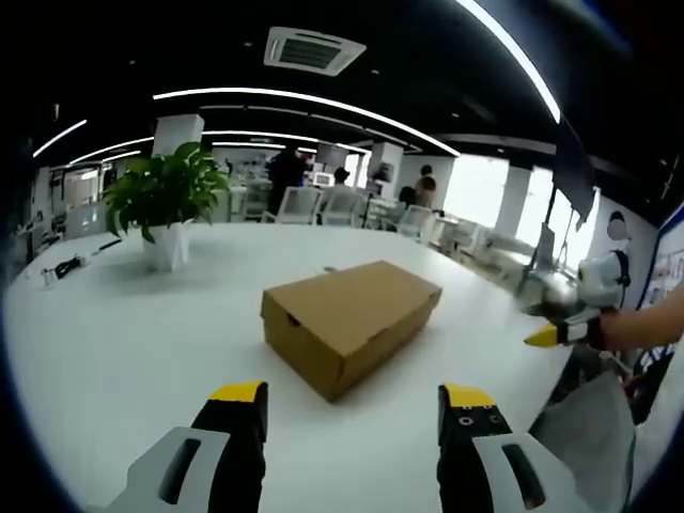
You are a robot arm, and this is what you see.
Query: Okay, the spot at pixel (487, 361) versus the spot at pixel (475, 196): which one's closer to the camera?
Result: the spot at pixel (487, 361)
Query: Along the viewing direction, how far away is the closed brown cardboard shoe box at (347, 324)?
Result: 267 mm
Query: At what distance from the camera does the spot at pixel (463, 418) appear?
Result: 71 mm
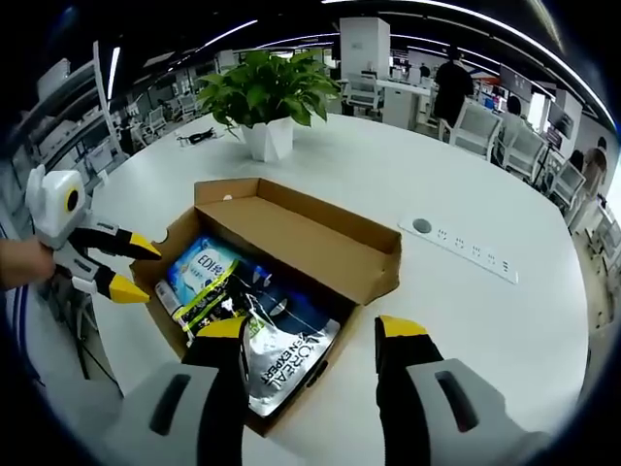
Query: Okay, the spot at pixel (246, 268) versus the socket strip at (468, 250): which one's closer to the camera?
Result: the spot at pixel (246, 268)
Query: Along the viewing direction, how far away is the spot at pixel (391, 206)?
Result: 404 mm
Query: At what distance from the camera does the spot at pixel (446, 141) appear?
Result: 1548 mm
